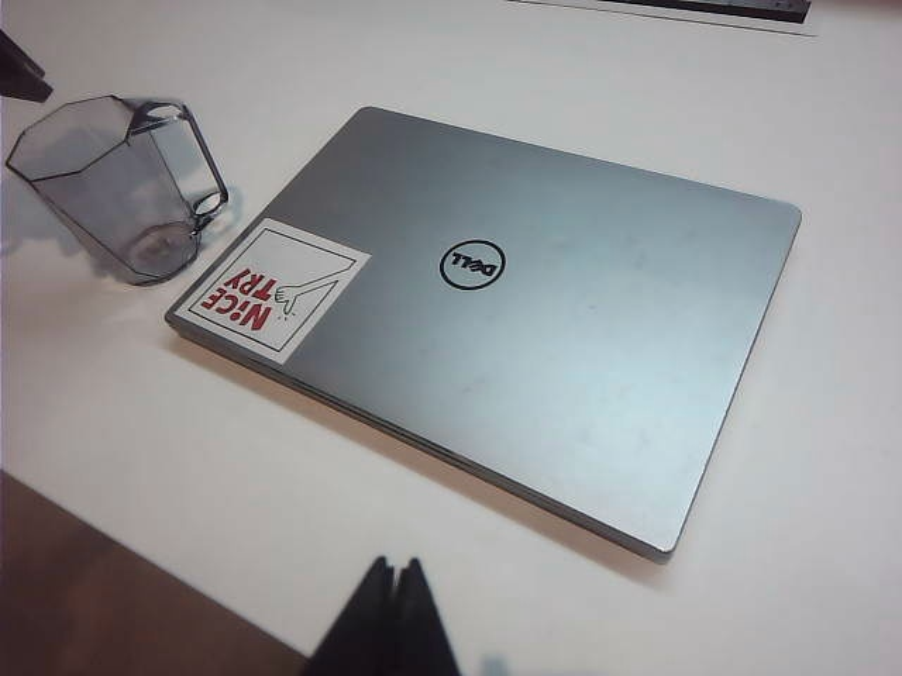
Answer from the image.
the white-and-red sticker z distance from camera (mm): 400
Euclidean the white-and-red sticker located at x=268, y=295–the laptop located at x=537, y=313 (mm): 168
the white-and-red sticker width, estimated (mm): 89
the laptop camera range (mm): 362
